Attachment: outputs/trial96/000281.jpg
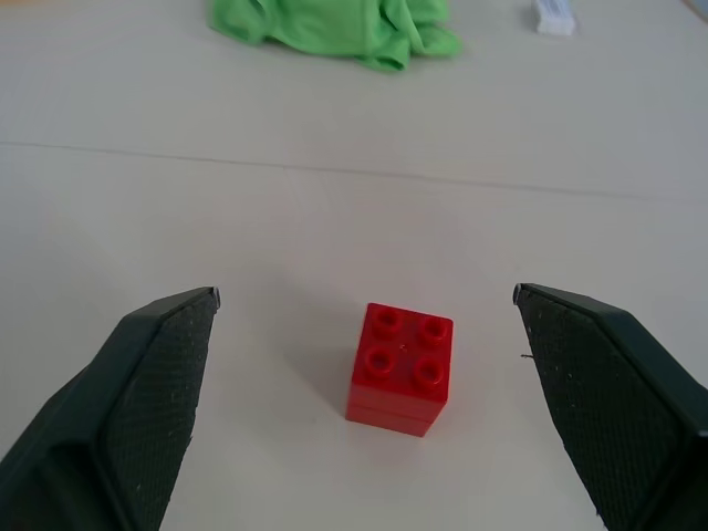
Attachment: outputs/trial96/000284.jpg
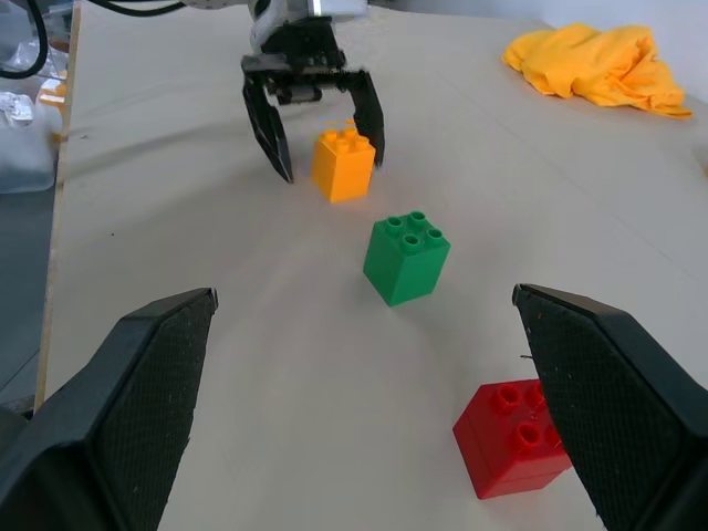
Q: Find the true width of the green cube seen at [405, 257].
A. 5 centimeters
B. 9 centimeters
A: A
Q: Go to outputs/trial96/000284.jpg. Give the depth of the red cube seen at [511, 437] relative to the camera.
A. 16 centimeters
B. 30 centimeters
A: A
